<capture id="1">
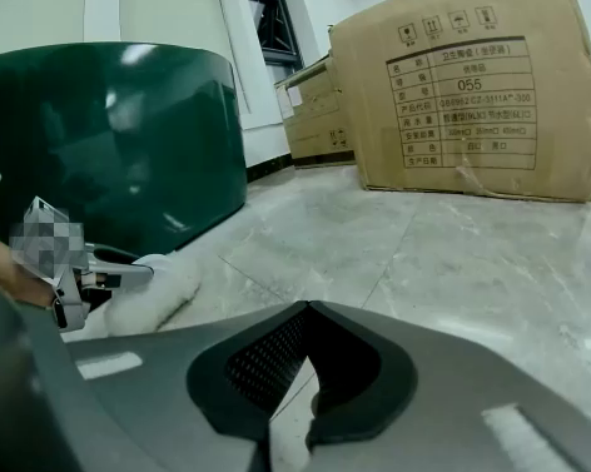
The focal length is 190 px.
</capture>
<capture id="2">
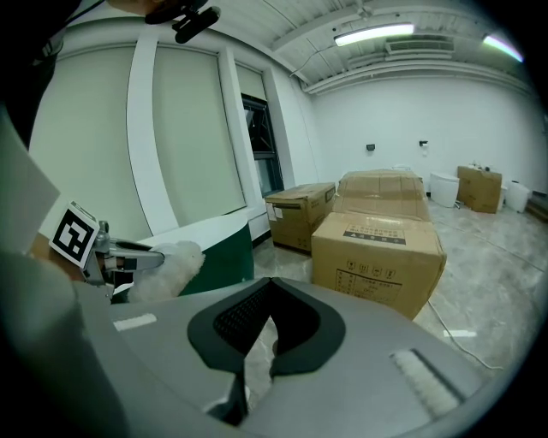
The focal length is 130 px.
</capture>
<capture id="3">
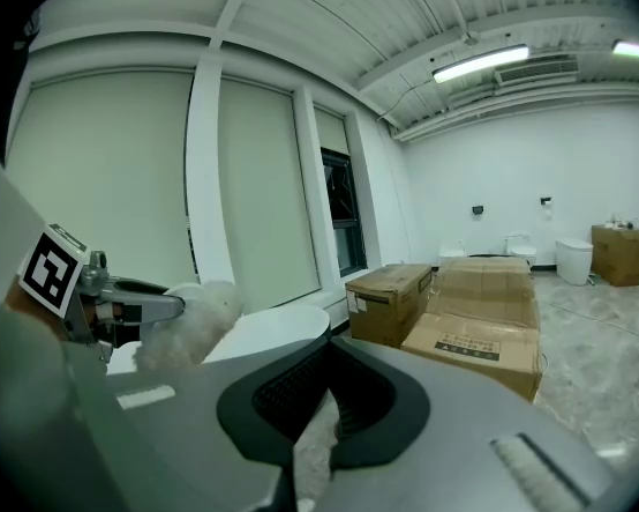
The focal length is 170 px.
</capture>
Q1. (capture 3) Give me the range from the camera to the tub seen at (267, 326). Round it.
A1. Depth: 95 cm.

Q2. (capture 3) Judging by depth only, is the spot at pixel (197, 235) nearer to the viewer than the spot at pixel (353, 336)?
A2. Yes.

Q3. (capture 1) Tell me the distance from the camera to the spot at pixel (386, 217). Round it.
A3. Roughly 34 cm from the viewpoint.

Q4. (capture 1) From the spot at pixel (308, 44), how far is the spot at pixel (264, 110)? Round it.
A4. Just about 106 cm.

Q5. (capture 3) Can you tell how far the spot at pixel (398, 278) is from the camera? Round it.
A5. That's 125 cm.

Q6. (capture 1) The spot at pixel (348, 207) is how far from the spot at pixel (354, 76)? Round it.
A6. approx 31 cm

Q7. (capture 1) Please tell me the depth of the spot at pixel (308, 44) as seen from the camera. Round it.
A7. Roughly 129 cm from the viewpoint.

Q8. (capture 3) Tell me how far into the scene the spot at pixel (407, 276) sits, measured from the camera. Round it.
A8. It's roughly 123 cm from the lens.

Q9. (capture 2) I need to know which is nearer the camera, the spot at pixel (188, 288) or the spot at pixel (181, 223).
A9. The nearer one is the spot at pixel (188, 288).

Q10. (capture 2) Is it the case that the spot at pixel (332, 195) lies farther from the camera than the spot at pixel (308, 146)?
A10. No.

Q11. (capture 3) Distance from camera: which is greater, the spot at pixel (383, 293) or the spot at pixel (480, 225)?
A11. The spot at pixel (480, 225) is the farther one.

